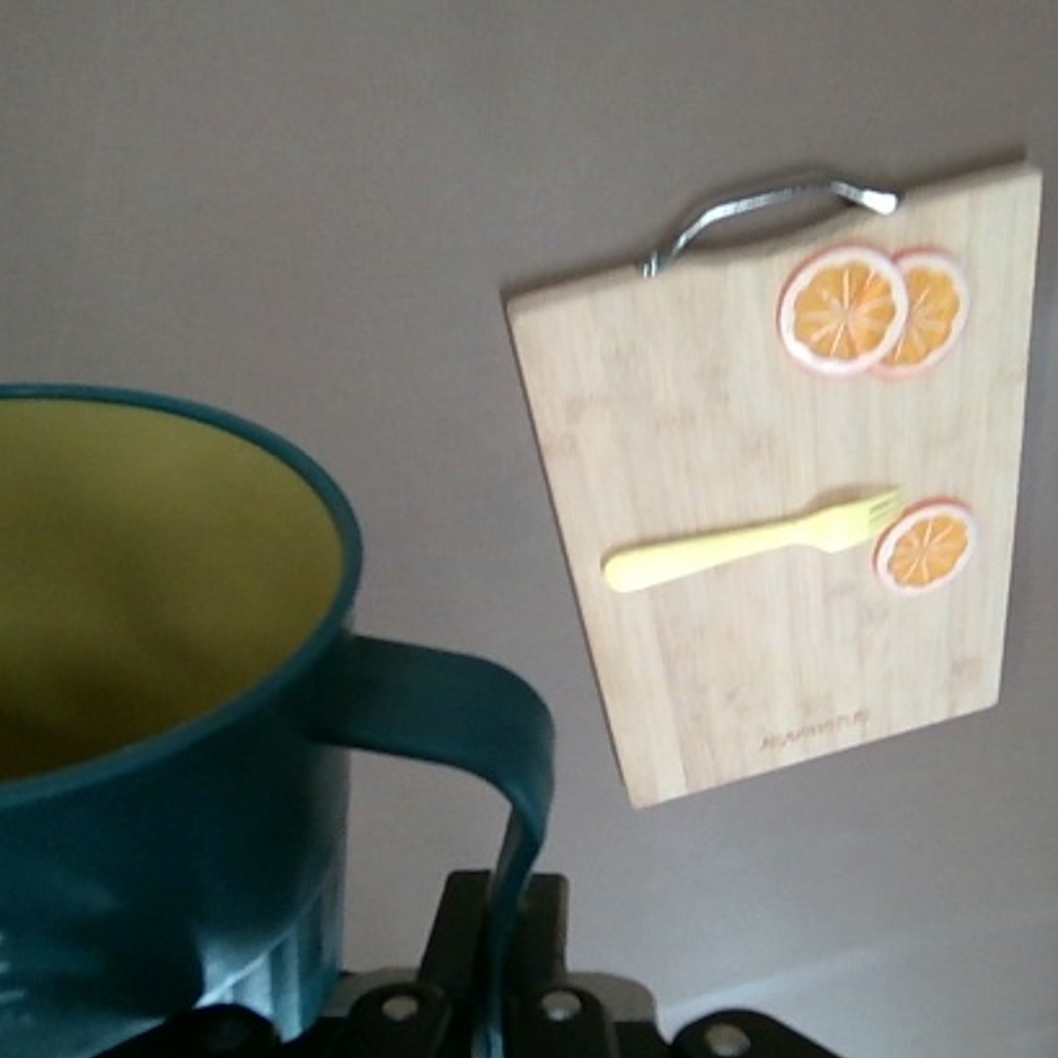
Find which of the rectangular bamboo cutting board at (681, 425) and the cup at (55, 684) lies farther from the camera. Probably the rectangular bamboo cutting board.
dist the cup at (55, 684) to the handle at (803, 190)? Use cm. Estimated: 36.8 cm.
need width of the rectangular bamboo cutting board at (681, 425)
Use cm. I'd put it at 23.8 cm.
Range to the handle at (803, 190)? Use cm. It's about 42.1 cm away.
